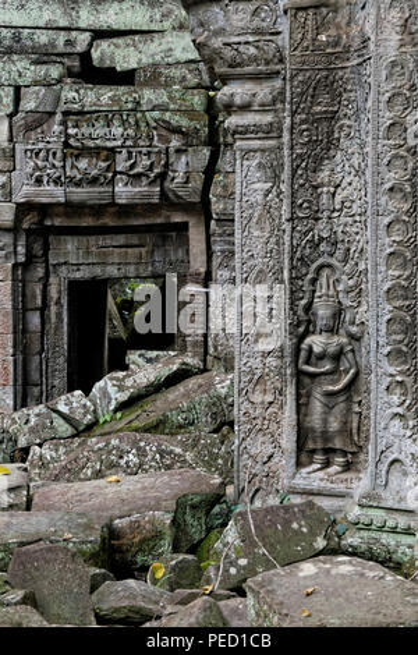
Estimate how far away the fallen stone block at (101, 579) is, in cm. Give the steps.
Edge pixels: (92, 567), (92, 593)
Actual size ≈ 11.1 cm
Size in pixels = 593 − 567 = 26 px
Focal length ≈ 980 px
Distance = focal length × actual size ÷ size in pixels = 980 × 11.1 ÷ 26 = 418.4 cm
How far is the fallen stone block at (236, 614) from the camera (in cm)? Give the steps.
Edge pixels: (218, 605), (247, 605)
Actual size ≈ 10.6 cm
Size in pixels = 247 − 218 = 29 px
Distance = focal length × actual size ÷ size in pixels = 980 × 10.6 ÷ 29 = 358.2 cm
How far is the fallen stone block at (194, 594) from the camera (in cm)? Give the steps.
Edge pixels: (171, 597), (236, 597)
Actual size ≈ 25.2 cm
Size in pixels = 236 − 171 = 65 px
Distance = focal length × actual size ÷ size in pixels = 980 × 25.2 ÷ 65 = 379.9 cm
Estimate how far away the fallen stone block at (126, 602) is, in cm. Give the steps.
Edge pixels: (91, 598), (170, 598)
Actual size ≈ 29.3 cm
Size in pixels = 170 − 91 = 79 px
Distance = focal length × actual size ÷ size in pixels = 980 × 29.3 ÷ 79 = 363.5 cm
